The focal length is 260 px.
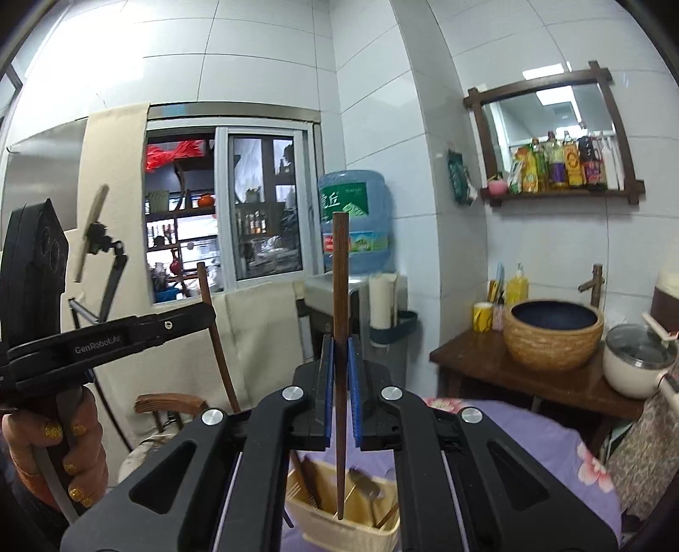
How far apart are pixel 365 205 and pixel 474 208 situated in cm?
50.0

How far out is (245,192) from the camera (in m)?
1.036

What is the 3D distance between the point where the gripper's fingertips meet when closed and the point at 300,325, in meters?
1.037

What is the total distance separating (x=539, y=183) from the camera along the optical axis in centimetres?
73.4

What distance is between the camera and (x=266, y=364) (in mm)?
1053

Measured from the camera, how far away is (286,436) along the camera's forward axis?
61mm

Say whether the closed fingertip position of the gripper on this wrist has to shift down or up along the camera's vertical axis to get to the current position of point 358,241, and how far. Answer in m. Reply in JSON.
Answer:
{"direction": "up", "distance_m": 0.151}

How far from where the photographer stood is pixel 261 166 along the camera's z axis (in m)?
1.066

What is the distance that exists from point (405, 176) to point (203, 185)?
0.880m

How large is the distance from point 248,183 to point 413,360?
1035 mm

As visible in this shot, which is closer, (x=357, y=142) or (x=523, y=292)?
(x=523, y=292)

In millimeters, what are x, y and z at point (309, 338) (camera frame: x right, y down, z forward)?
(-134, 290, 1146)

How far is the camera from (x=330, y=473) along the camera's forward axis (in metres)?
0.256

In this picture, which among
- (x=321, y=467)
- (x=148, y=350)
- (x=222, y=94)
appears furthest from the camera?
(x=222, y=94)

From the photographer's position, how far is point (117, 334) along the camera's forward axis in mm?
86

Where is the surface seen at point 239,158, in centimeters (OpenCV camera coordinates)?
(-43.1, -50.0, 99.8)

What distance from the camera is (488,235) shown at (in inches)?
41.28

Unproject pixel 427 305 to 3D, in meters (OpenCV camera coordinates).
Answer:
(0.331, 0.117, 0.929)

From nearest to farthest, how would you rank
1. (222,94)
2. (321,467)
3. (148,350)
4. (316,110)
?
(321,467)
(148,350)
(222,94)
(316,110)

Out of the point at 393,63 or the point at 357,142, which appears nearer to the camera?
the point at 393,63

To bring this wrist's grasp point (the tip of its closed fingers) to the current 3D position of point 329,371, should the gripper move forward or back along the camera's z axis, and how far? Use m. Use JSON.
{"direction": "back", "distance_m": 0.035}

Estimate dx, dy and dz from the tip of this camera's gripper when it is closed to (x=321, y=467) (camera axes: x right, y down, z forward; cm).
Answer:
(-2.3, 20.4, 13.0)

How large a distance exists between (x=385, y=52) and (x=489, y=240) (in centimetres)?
97.2

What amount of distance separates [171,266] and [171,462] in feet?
3.765

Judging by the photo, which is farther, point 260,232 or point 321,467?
point 260,232

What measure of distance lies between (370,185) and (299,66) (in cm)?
82.1

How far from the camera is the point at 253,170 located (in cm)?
104.8
